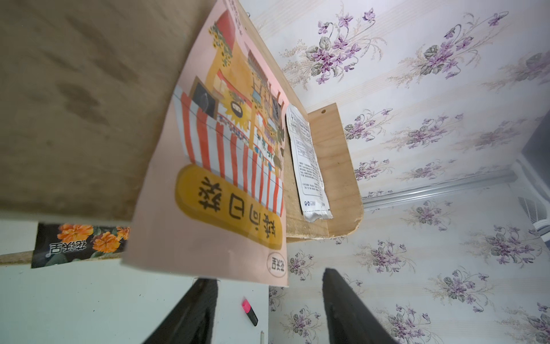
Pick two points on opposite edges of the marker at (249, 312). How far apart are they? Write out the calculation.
Physical size ≈ 10.2 cm
Edge pixels: (243, 301), (257, 324)
Size in pixels = √((257 − 243)² + (324 − 301)²) = 27 px
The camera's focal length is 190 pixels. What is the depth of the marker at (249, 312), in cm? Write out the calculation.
Distance from the camera = focal length × physical size / size in pixels = 190 × 10.2 / 27 = 71.8 cm
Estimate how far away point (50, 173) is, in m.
0.046
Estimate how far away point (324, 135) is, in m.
0.320
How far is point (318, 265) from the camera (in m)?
0.876
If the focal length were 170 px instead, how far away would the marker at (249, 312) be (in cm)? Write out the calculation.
Distance from the camera = focal length × physical size / size in pixels = 170 × 10.2 / 27 = 64.2 cm
